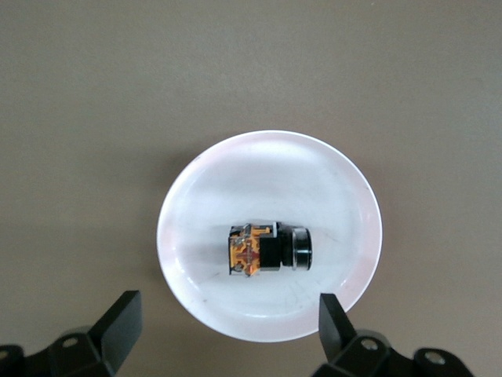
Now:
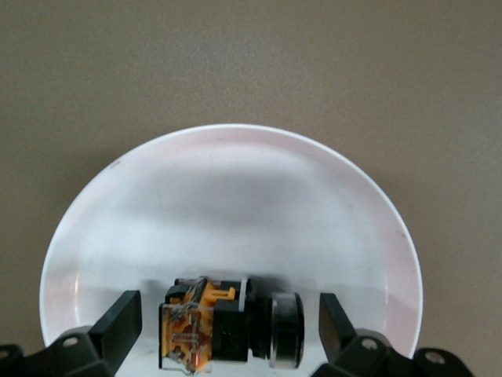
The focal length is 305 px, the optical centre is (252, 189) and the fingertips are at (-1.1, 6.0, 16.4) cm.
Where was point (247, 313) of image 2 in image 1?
[278, 239]
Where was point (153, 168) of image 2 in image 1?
[214, 160]
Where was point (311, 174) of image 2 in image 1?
[310, 156]
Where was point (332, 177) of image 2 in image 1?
[323, 157]
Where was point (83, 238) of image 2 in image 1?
[175, 205]
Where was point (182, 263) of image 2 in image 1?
[234, 215]
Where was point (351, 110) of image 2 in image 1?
[334, 114]
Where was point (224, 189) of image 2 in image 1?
[258, 169]
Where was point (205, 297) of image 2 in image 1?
[253, 232]
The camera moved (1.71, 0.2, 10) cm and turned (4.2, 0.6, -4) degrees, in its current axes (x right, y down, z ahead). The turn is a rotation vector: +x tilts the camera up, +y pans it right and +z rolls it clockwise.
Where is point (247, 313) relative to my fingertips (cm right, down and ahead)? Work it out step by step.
Same point in image 1: (278, 239)
Lens distortion: small
Corrected for the turn = (278, 239) rotated by (-4.2, -0.6, 4) degrees = (271, 264)
Parallax in y = 264 − 313 = -49 px
Pixels from centre = 264 − 189 = 75 px
Depth = (focal length × move down − pixels from centre × move ahead) / parallax = (305 × 0.2 − 75 × 10) / (-49) = (61 − 750) / (-49) = -689 / (-49) = 14.1 cm
Right of the camera = (x − centre x) × depth / focal length = (247 − 252) × 14.1 / 305 = -0.2 cm
Down from the camera = (y − centre y) × depth / focal length = (313 − 189) × 14.1 / 305 = 5.7 cm
Offset = (right, down, depth) − fingertips = (-0.2, 5.7, 14.1) − (-1.1, 6.0, 16.4) = (0.9, -0.3, -2.3) cm
Between the fingers? yes
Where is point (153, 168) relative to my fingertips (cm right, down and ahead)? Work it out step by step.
Same point in image 1: (214, 160)
Lens distortion: small
Corrected for the turn = (214, 160) rotated by (-4.2, -0.6, 4) degrees = (212, 180)
Parallax in x = 212 − 153 = 59 px
Pixels from centre = 212 − 252 = -40 px
Depth = (focal length × move right − pixels from centre × move ahead) / parallax = (305 × 1.71 − (-40) × 10) / 59 = (521.55 − (-400)) / 59 = 921.55 / 59 = 15.6 cm
Right of the camera = (x − centre x) × depth / focal length = (153 − 252) × 15.6 / 305 = -5.1 cm
Down from the camera = (y − centre y) × depth / focal length = (168 − 189) × 15.6 / 305 = -1.1 cm
Offset = (right, down, depth) − fingertips = (-5.1, -1.1, 15.6) − (-1.1, 6.0, 16.4) = (-4.0, -7.1, -0.8) cm
Between the fingers? no
